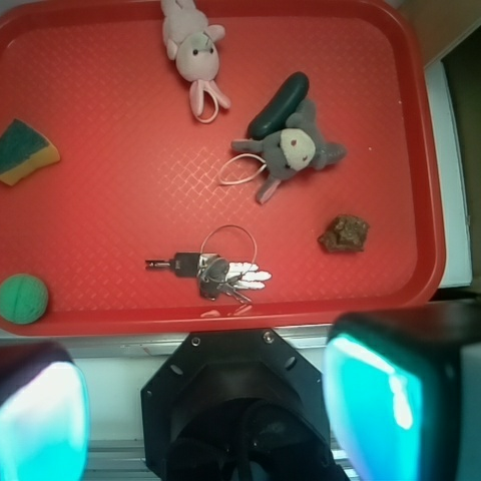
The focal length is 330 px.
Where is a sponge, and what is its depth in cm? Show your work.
Location: (22, 150)
Endpoints: (0, 180), (41, 134)
Apparent span = sqrt((41 - 0)^2 + (180 - 134)^2) = 62 px
True span ≈ 5.4 cm
Distance = focal length * true span / apparent span = 330 * 5.4 / 62 = 28.7 cm
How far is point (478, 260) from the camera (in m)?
0.300
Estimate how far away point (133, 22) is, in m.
0.304
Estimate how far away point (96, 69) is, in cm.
29.9
